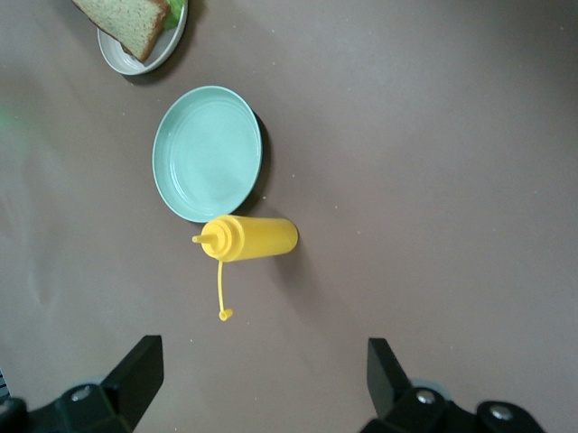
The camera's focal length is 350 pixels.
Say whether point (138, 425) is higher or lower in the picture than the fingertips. lower
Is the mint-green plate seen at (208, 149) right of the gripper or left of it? left
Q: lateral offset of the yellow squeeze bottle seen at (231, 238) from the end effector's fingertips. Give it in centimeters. 4.5 centimeters left
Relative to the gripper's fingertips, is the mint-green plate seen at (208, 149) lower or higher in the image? higher
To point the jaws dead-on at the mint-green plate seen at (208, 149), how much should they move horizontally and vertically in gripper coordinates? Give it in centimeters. 11.2 centimeters left, then 12.1 centimeters up
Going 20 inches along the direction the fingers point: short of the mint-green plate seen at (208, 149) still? nope
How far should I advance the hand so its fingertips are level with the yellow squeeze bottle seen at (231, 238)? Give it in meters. ~0.179 meters
